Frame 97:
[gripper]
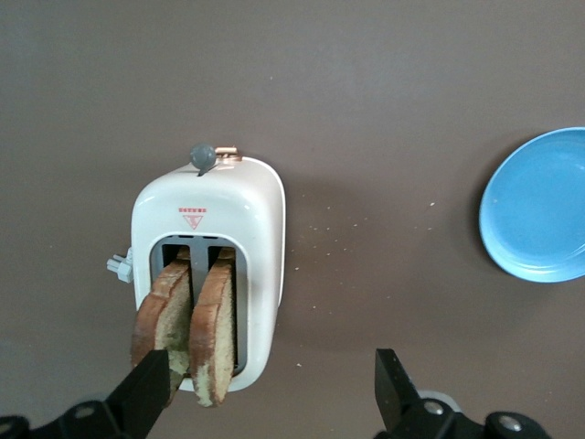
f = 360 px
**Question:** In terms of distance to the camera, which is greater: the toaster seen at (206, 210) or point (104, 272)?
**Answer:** point (104, 272)

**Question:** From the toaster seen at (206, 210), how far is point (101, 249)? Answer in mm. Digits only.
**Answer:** 273

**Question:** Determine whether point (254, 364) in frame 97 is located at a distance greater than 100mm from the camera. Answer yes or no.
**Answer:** yes

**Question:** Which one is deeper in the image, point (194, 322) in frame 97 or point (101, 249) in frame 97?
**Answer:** point (101, 249) in frame 97

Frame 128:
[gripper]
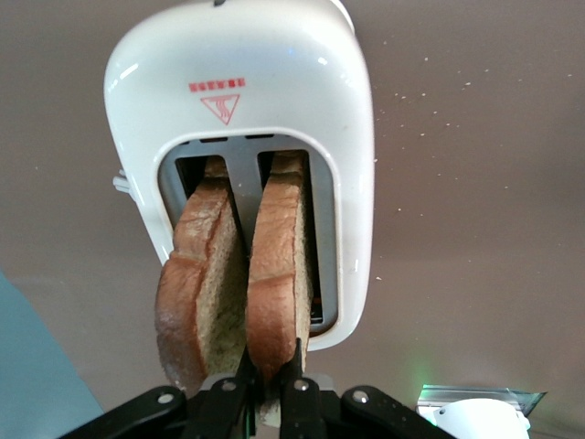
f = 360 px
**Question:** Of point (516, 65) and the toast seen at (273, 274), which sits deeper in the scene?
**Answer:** point (516, 65)

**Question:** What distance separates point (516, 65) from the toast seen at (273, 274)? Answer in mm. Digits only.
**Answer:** 281

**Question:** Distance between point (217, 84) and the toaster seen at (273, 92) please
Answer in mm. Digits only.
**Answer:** 24

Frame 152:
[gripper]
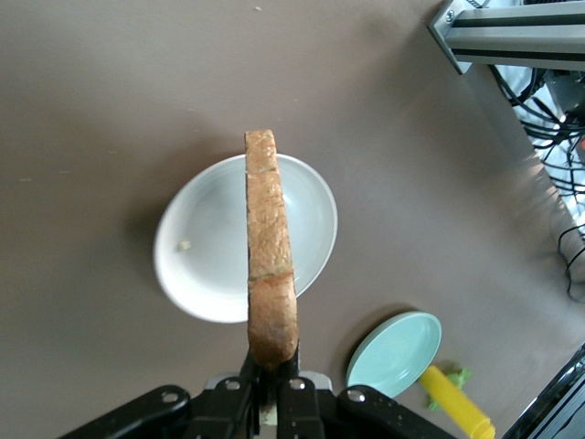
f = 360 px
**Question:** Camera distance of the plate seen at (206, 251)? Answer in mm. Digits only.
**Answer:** 376

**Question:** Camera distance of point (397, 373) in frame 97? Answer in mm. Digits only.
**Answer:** 126

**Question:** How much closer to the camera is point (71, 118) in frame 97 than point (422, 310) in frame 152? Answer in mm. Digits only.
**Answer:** 190

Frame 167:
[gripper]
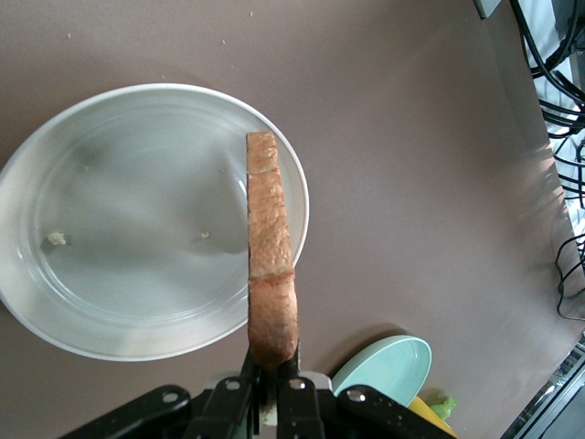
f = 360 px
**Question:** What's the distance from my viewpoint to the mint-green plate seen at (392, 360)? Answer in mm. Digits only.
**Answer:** 499

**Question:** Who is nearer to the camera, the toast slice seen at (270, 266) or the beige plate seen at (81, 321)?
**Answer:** toast slice

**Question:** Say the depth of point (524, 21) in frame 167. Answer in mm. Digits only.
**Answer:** 339

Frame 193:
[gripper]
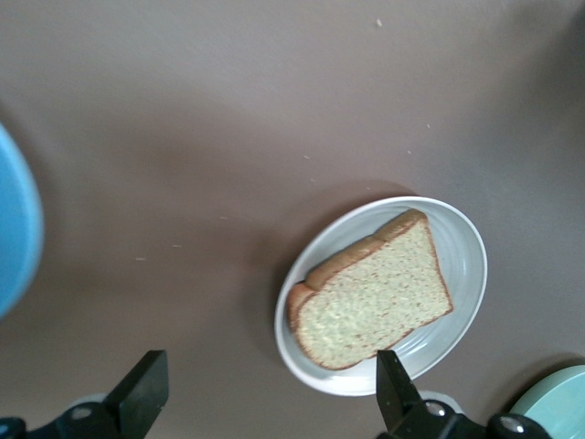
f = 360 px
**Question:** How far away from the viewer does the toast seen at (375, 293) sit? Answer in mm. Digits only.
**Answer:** 308

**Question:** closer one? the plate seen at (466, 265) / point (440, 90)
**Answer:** point (440, 90)

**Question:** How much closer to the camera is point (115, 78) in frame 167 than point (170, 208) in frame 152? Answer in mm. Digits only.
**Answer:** 126

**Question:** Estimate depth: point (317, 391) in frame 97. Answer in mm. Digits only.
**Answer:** 547

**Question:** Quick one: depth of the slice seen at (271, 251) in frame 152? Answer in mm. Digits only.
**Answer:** 143

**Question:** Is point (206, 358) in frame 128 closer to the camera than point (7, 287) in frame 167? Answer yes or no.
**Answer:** yes

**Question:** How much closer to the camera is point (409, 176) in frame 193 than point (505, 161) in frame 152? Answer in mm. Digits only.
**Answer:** 255

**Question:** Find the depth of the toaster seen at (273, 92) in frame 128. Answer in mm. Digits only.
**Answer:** 146

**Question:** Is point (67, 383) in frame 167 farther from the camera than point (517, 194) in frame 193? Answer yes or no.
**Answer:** no

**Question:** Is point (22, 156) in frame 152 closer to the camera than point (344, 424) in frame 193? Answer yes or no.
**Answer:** yes

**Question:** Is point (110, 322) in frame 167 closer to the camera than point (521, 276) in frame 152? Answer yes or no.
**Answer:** yes

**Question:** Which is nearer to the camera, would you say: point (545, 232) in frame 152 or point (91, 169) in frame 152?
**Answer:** point (91, 169) in frame 152

